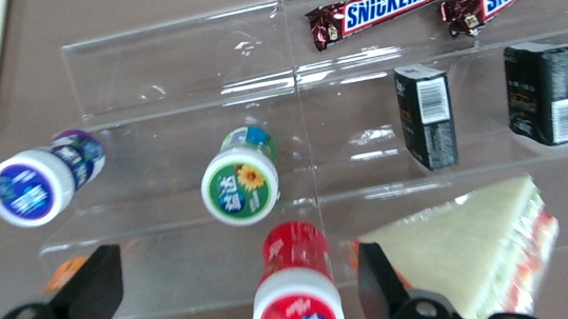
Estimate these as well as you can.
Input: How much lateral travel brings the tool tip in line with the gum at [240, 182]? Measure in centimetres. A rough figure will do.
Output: 1 centimetre to the left
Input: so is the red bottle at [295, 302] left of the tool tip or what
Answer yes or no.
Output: No
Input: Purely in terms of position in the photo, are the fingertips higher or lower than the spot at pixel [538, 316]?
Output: Higher
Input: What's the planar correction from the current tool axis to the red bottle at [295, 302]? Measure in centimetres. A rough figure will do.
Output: 2 centimetres right, 7 centimetres down
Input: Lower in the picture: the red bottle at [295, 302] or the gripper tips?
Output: The red bottle at [295, 302]
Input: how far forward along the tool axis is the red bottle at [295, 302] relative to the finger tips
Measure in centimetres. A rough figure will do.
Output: Approx. 7 centimetres
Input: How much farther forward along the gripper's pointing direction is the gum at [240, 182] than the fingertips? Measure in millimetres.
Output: Approx. 130 millimetres
